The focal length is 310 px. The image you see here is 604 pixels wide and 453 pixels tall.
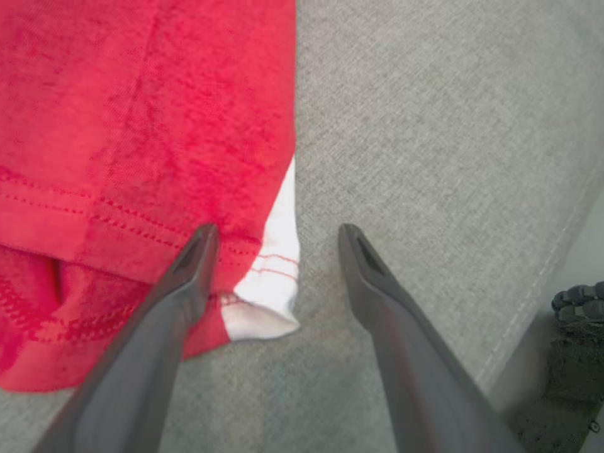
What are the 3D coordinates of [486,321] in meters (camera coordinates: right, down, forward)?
(0.066, 0.034, 0.120)

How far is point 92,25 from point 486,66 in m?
0.16

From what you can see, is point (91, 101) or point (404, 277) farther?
point (404, 277)

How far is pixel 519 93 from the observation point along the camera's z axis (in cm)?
14.6

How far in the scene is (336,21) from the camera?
137 mm

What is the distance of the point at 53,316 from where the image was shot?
0.08 metres

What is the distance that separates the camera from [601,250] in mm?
143

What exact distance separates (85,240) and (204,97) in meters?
0.06

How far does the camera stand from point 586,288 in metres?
0.14

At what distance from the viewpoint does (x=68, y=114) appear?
3.34 inches

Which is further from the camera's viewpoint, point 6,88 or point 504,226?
point 504,226

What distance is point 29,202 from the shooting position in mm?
78

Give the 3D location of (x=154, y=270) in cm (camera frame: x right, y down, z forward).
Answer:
(-4.4, 1.3, 8.9)

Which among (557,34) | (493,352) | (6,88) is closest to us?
(6,88)

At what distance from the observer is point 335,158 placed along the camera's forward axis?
0.12 meters

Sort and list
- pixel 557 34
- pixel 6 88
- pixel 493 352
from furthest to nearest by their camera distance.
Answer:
pixel 557 34
pixel 493 352
pixel 6 88

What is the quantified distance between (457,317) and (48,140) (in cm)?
14.7

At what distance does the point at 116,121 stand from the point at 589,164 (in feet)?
0.65

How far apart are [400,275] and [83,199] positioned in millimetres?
105

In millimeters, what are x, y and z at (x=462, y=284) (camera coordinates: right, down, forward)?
(58, 21, 120)

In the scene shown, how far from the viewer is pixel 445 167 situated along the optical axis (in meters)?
0.13

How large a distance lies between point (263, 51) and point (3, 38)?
0.08 m

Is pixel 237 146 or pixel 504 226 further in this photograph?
pixel 504 226
